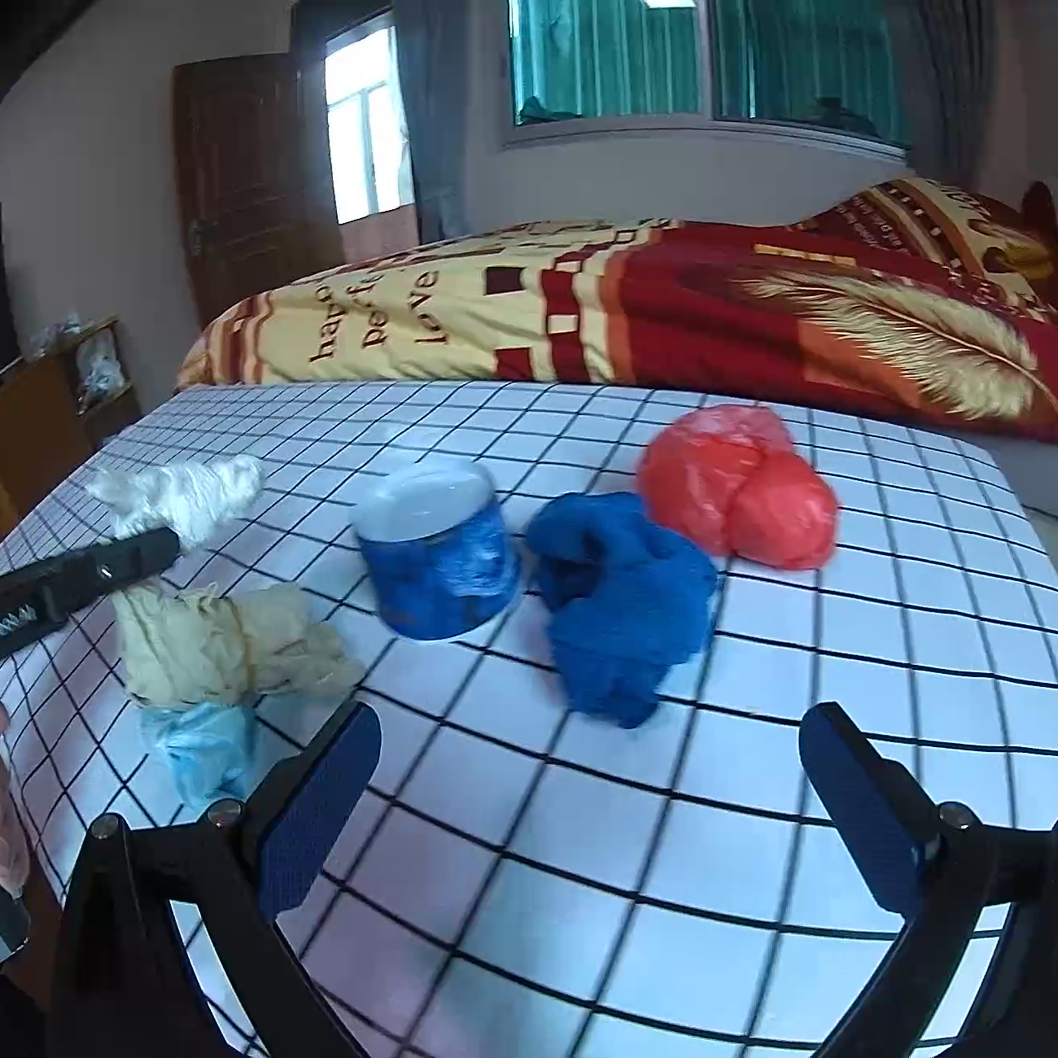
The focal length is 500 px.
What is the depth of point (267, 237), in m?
1.631
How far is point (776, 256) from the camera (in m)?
0.499
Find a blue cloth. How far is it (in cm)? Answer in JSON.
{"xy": [626, 589], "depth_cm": 16.7}
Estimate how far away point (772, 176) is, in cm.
125.5
